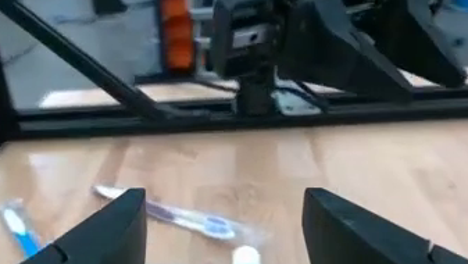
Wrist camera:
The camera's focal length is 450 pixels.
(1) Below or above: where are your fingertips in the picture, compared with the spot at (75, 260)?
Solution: Above
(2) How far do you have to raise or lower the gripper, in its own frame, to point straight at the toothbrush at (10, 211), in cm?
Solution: 19.7 centimeters down
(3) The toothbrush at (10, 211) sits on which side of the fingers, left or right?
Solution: Left
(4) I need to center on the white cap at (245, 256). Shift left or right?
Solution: Right
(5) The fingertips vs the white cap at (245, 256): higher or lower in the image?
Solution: Higher
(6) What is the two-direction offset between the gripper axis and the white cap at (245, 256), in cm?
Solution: 4.1 centimeters right; 17.0 centimeters down
